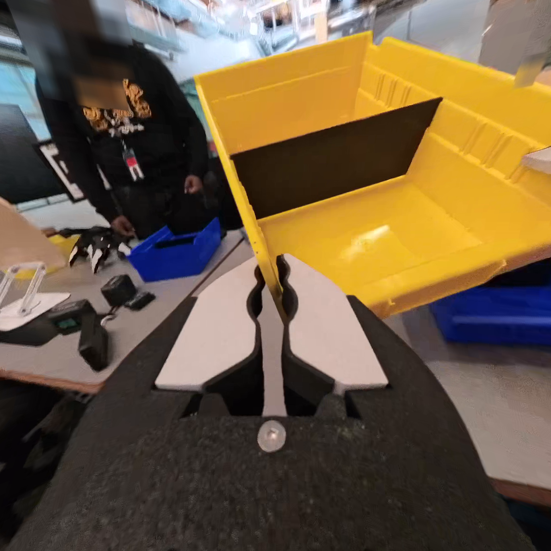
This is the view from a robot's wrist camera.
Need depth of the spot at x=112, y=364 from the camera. It's about 43.2 centimeters away.
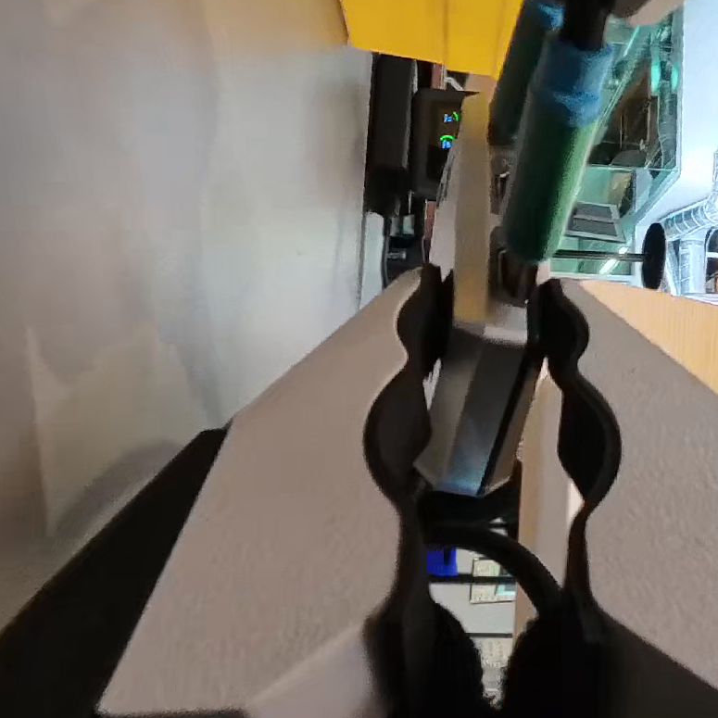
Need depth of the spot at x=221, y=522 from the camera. It's about 8.6 centimeters away.
